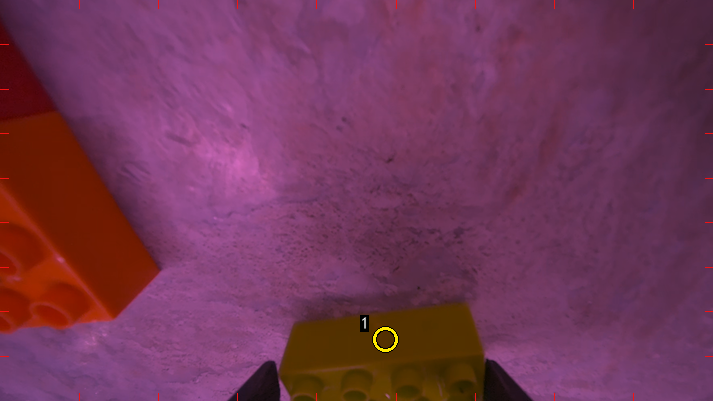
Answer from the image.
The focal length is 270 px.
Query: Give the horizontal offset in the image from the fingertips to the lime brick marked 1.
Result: Should be 3 millimeters right.
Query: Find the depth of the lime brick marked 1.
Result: 88 millimeters, roughly.
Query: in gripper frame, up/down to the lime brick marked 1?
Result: Go 16 millimeters up.
